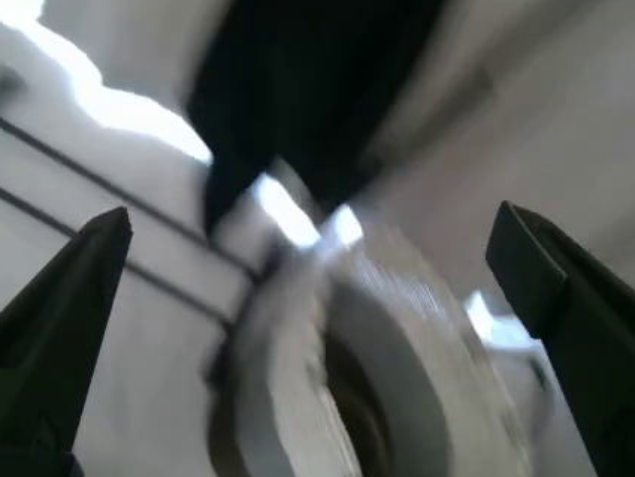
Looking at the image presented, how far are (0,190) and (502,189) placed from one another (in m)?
1.071

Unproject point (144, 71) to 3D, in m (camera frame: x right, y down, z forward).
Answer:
(-0.411, -0.398, 1.106)

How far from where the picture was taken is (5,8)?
3.666 feet

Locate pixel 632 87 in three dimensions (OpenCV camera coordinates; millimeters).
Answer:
(534, -258, 860)

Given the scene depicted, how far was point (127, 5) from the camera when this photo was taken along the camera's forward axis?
3.270 feet

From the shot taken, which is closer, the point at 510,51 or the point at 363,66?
the point at 363,66

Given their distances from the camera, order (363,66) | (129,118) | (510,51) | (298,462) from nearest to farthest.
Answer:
(363,66) < (298,462) < (510,51) < (129,118)

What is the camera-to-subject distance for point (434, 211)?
1.192 m

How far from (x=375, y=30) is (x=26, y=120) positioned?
0.982 meters

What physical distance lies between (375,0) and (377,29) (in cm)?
2.1

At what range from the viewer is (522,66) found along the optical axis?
90.2 centimetres

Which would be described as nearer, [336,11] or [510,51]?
[336,11]

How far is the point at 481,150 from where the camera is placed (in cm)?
105.5

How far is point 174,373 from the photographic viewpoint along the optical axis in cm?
99.7

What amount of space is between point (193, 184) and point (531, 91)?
2.515ft

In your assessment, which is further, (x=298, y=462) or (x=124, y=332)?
(x=124, y=332)

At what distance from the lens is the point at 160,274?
106.8 cm

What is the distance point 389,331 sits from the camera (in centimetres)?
91.6

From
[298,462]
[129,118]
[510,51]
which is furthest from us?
[129,118]

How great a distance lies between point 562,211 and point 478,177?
0.186 metres

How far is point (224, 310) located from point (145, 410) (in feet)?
0.903

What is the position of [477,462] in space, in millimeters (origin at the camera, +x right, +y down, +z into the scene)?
(254, 358, 800)

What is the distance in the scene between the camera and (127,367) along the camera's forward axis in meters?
0.956
